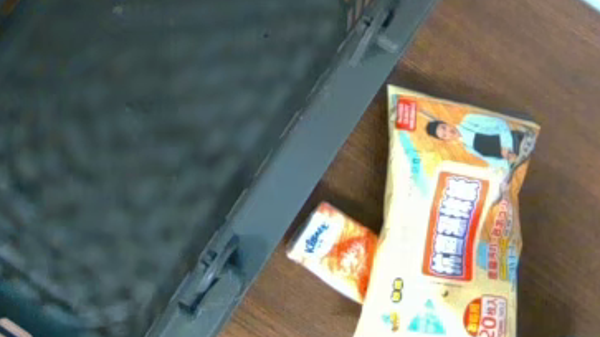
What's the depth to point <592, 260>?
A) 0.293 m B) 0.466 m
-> B)
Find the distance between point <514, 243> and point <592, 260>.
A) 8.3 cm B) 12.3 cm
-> A)
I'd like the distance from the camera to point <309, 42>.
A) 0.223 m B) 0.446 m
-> B)
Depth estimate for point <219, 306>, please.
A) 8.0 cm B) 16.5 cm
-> B)
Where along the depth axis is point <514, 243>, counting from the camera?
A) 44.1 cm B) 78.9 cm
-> A)
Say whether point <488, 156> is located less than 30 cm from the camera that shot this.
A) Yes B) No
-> B)
